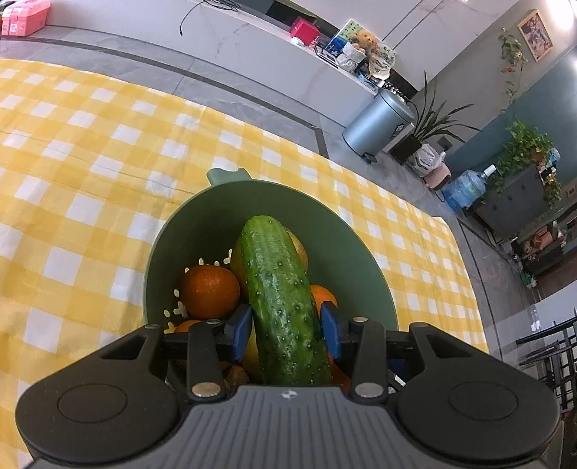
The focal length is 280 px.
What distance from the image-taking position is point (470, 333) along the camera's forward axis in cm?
45.8

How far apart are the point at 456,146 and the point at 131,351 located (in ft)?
8.77

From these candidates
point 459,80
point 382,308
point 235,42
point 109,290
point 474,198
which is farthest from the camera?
point 474,198

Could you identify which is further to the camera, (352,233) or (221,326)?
(352,233)

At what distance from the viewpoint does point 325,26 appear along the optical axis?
4.377 feet

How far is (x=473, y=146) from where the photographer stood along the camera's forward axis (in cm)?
201.0

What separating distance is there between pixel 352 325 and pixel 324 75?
1.58 metres

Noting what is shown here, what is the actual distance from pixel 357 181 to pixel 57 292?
0.46 metres

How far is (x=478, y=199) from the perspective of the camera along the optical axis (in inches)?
87.50

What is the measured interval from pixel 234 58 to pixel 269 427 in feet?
5.20

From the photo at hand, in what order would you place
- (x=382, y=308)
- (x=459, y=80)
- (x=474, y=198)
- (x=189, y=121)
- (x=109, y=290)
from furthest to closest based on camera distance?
(x=474, y=198), (x=459, y=80), (x=189, y=121), (x=382, y=308), (x=109, y=290)

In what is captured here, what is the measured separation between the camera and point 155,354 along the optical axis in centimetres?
7.5

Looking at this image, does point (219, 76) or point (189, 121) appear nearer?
point (189, 121)

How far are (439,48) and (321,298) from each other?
199.7 cm

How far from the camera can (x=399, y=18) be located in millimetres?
1221

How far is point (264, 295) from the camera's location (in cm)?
14.5

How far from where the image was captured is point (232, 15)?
1.06 metres

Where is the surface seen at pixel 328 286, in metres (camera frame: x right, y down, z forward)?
(0.039, 0.050, 0.262)

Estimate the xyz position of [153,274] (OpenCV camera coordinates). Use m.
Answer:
(-0.073, 0.021, 0.136)

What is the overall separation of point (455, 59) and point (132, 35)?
2.05m

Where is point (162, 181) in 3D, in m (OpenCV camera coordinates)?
(-0.127, -0.054, 0.255)

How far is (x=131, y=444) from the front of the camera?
0.04 m

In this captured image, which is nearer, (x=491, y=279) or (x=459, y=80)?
(x=459, y=80)
